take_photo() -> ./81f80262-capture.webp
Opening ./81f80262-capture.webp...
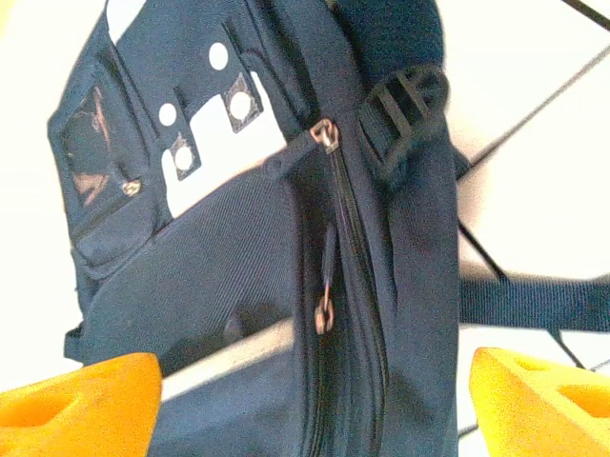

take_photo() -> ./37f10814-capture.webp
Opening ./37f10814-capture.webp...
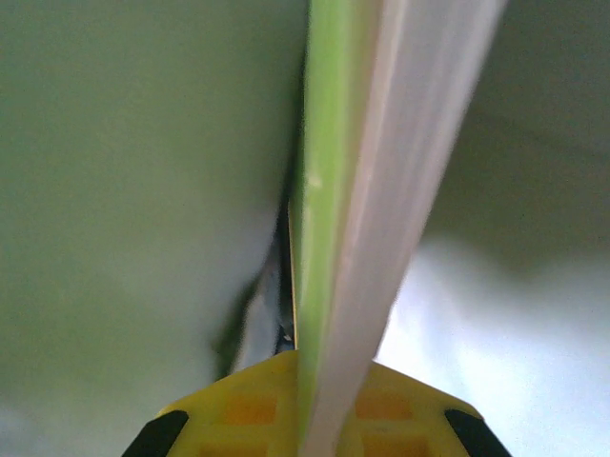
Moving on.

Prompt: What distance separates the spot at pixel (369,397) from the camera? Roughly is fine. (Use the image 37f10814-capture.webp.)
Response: I'd say 69mm.

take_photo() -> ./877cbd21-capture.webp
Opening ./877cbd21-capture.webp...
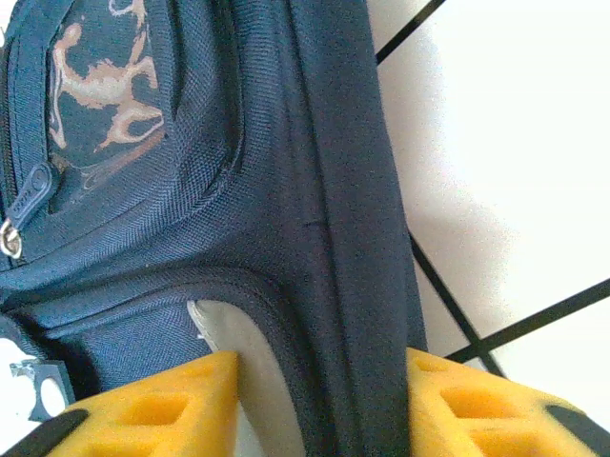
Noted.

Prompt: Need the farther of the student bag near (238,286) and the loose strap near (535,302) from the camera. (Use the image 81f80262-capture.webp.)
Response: That would be the student bag.

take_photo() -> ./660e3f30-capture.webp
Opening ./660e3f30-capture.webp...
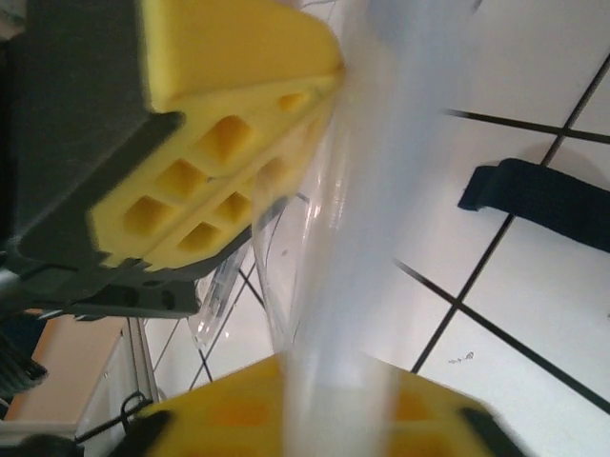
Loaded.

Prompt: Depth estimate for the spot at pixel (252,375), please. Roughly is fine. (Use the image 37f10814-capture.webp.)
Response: Somewhere near 76mm.

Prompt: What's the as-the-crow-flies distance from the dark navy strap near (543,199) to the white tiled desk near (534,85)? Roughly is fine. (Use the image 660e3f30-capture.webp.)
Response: 73mm

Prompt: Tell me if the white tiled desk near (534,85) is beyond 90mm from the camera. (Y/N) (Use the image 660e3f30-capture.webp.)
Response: Y

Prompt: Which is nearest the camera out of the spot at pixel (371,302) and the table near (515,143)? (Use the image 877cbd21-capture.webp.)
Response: The spot at pixel (371,302).

